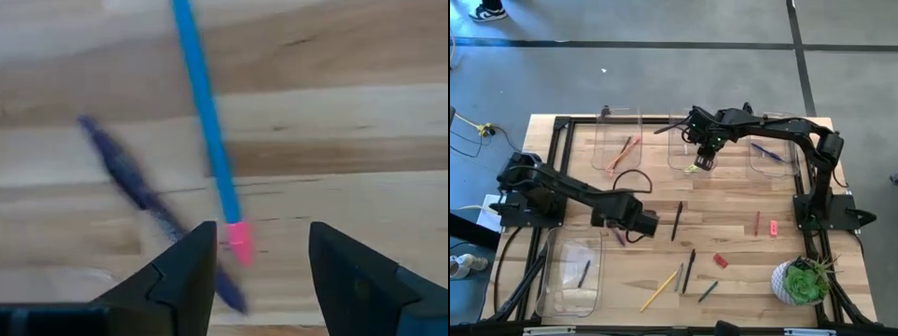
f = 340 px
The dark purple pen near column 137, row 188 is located 0.107 m from the end effector's fingertips.
